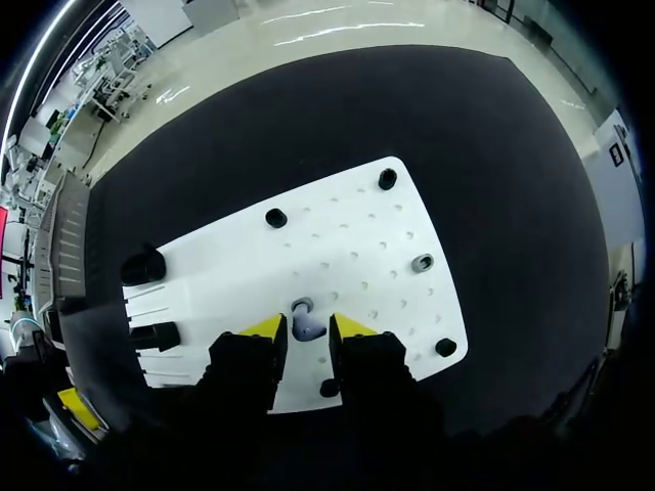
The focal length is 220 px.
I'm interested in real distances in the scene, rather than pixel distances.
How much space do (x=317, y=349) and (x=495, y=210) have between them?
172 mm

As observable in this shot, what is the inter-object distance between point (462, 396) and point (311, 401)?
4.61 inches

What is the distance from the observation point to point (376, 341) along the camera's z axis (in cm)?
8.8

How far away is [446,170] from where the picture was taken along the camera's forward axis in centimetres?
14.2

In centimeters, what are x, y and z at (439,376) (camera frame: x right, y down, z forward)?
(8.9, 9.9, 11.2)

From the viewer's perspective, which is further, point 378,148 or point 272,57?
point 272,57

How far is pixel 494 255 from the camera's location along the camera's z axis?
122 millimetres

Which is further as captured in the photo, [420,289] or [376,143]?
[376,143]

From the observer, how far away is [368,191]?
0.144 m

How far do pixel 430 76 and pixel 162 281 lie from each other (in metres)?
0.346

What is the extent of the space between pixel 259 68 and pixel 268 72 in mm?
25

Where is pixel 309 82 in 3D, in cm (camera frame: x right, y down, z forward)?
(-0.6, -16.5, 18.4)

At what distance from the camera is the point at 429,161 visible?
0.477 feet

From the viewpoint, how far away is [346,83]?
0.176 metres

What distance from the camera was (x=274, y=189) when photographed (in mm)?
161

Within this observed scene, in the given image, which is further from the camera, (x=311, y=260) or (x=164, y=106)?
(x=164, y=106)

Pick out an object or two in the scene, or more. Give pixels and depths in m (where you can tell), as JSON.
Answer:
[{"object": "lavender earbud", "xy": [304, 327]}, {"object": "white board", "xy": [358, 235], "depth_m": 0.139}, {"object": "grey ring", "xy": [423, 265]}]

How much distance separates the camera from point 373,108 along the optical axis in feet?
0.537
